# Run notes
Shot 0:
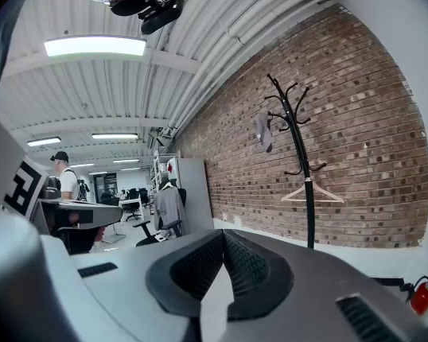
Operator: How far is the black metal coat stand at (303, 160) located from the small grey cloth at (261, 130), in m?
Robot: ~0.35 metres
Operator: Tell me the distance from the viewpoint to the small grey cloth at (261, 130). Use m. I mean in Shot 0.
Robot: ~0.75 metres
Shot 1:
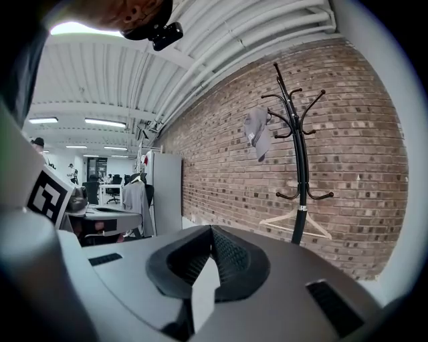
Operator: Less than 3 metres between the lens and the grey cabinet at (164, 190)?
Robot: Yes
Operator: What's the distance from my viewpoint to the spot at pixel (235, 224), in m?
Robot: ~1.02 metres
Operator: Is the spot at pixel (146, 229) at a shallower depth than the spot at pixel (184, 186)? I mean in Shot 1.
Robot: Yes
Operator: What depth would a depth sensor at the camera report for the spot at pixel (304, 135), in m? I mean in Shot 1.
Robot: ~0.40 metres
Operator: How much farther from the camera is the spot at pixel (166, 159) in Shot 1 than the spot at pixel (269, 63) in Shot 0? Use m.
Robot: 0.58 metres
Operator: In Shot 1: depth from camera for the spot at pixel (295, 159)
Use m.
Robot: ~0.66 metres
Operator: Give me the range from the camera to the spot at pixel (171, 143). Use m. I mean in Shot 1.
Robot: ~2.43 metres
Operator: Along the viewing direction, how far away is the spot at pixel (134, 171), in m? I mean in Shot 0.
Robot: ~4.79 metres
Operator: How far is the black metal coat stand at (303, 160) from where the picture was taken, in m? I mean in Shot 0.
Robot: ~0.67 metres
